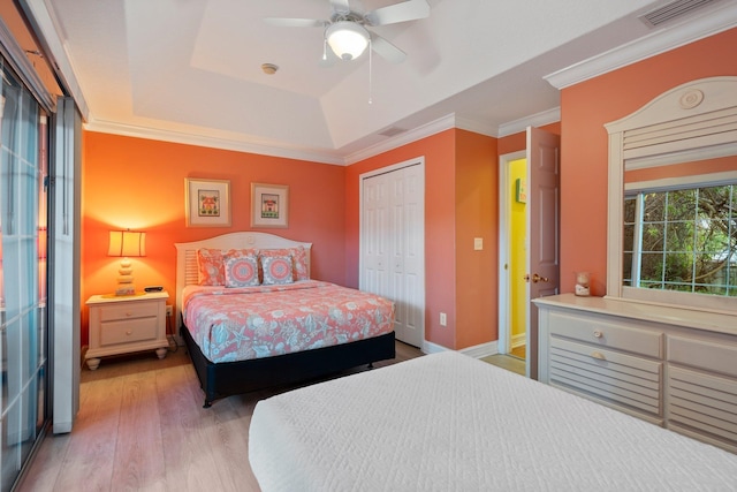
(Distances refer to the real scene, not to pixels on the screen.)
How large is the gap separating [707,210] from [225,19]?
3404mm

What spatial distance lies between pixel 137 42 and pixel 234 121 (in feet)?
4.23

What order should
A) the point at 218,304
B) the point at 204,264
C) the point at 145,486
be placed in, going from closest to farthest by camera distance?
the point at 145,486 < the point at 218,304 < the point at 204,264

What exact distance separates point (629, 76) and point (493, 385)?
215 centimetres

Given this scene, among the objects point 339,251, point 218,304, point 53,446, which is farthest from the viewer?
point 339,251

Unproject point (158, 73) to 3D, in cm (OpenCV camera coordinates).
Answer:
(-189, -155, 310)

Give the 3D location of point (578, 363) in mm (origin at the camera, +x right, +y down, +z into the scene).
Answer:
(1219, 682, 2002)

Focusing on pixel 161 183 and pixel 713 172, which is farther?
pixel 161 183

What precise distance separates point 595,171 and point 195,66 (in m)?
3.50

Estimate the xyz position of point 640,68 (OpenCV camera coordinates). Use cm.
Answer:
(167, -109, 212)

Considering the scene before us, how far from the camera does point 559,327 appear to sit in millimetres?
2092

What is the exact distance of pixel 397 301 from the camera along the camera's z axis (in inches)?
165

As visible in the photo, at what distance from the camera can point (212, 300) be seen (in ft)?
10.0

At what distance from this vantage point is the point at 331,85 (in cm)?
369

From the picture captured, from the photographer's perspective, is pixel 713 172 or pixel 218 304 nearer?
pixel 713 172

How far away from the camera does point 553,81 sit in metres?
2.51

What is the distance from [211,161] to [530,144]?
3564mm

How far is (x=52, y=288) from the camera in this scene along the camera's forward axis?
2.14 meters

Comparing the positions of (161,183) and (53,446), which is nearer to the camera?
(53,446)

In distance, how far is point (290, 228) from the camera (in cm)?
476

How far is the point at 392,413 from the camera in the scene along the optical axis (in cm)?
109

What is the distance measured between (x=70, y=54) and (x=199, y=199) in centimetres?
190

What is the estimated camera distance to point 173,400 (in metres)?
2.62
